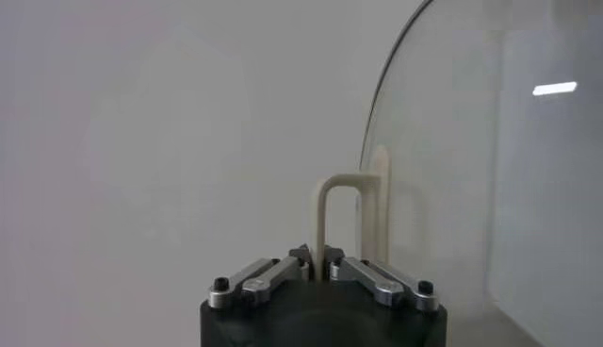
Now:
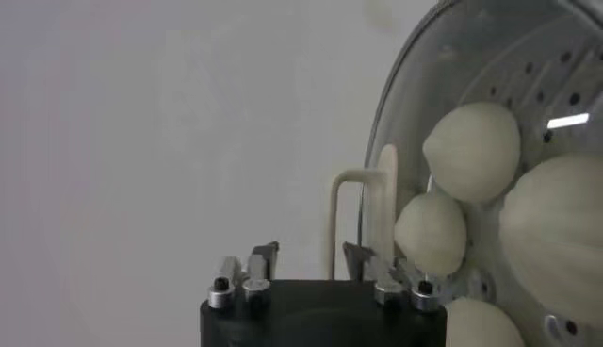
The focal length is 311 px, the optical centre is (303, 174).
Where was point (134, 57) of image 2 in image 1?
out of view
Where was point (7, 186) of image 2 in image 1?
[97, 27]
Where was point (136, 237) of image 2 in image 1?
[210, 60]
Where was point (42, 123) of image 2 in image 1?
out of view
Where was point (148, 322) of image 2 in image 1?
[228, 135]
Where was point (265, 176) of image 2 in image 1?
out of view
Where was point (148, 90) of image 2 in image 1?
out of view
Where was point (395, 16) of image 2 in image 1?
out of view
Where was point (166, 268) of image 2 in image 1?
[239, 85]
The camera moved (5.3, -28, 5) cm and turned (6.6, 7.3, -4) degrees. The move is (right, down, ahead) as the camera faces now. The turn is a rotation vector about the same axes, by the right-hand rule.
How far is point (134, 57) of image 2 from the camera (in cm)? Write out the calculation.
Same point in image 1: out of view, so can't triangulate
Estimated depth ≈ 55.0 cm
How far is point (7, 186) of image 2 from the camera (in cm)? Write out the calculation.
Same point in image 1: (97, 27)
Lens distortion: small
Without the rotation = (97, 27) rotated by (-6.6, -7.3, 4) degrees = (58, 41)
Disparity in y = 41 - 186 = -145 px
Pixels from centre = 41 - 174 = -133 px
Depth = (focal length * move down - pixels from centre * move ahead) / disparity = (311 * (-28) - (-133) * 5) / (-145) = (-8708 - (-665)) / (-145) = -8043 / (-145) = 55.5 cm
